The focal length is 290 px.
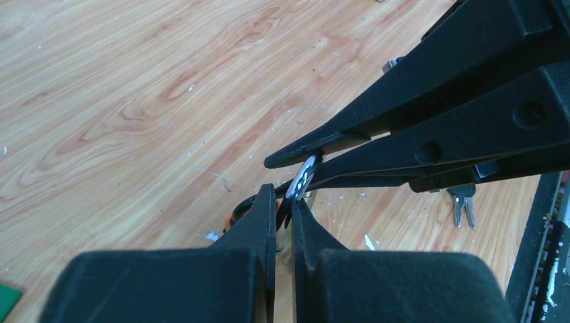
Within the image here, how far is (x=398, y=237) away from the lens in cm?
25.2

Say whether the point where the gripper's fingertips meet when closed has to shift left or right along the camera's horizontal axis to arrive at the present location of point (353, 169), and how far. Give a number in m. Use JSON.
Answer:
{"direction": "right", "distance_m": 0.028}

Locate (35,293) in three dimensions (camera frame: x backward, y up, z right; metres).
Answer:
(-0.193, -0.087, -0.171)

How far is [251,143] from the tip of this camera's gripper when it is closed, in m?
0.13

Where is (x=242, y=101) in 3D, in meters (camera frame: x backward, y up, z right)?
(-0.292, 0.063, -0.047)

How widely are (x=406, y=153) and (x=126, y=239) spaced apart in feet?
0.68

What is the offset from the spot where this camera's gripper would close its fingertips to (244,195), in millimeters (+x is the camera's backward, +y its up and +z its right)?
(-99, -8, -38)

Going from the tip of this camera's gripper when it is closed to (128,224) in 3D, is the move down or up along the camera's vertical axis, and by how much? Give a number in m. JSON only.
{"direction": "down", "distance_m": 0.028}

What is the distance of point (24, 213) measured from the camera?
0.21m

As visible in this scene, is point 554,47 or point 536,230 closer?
point 554,47

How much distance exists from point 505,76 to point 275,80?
0.25 metres

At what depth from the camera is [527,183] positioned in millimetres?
305

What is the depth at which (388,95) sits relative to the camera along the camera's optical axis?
0.11 metres

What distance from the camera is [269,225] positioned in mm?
100

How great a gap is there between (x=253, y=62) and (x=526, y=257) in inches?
13.15

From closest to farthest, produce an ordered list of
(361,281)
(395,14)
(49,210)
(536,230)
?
(361,281)
(49,210)
(536,230)
(395,14)

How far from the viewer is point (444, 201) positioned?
0.28 metres

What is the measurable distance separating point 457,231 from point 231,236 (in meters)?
0.25

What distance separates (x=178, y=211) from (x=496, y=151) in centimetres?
21.4

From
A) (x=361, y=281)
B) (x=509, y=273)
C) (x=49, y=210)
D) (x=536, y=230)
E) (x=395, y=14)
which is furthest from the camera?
(x=395, y=14)

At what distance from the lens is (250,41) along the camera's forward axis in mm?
332

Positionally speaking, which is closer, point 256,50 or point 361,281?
point 361,281

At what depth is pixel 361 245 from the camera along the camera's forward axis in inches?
9.62

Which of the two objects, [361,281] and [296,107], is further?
[296,107]

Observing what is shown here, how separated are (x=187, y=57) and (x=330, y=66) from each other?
15.8 cm

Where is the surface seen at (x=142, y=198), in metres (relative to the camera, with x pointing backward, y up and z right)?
(-0.233, -0.028, -0.119)

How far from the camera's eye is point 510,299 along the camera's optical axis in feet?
0.83
